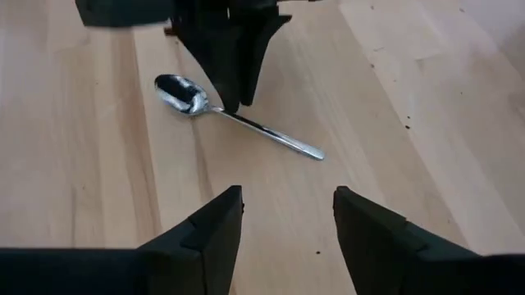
1. need to line the fingers up with the spoon, which way, left or right?
Pretty sure it's left.
2. need to line the fingers up with the handle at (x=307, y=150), which way, left or right?
Pretty sure it's right.
3. Please tell me the depth of the spoon as seen from the camera. No need to be exact.
I'd estimate 25 cm.
